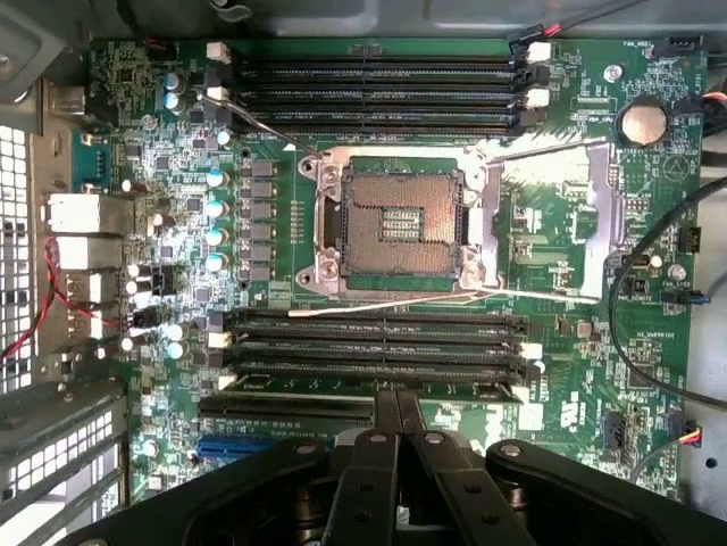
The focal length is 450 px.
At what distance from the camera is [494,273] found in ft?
0.678

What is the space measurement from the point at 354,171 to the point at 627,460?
19.9 cm

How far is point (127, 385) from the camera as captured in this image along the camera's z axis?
237mm

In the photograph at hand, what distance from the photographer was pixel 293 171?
0.224 m

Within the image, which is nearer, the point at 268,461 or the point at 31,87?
the point at 268,461

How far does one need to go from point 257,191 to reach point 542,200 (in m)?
0.139

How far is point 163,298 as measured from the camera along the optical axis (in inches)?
9.15

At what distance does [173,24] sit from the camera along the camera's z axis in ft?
0.688

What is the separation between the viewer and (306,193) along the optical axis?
22.4 centimetres

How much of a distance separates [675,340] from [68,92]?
31.1cm

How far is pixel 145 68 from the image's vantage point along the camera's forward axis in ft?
0.742

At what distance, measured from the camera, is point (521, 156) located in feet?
0.631

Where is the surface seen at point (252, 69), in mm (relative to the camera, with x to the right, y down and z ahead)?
(-54, -102, 219)

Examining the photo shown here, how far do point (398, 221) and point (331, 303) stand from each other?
0.174ft

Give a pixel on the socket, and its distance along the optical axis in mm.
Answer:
[400, 223], 221 mm

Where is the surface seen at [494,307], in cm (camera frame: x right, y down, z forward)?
(6.5, 1.5, 22.1)

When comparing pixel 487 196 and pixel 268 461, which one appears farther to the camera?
pixel 487 196

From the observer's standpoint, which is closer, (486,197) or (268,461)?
(268,461)
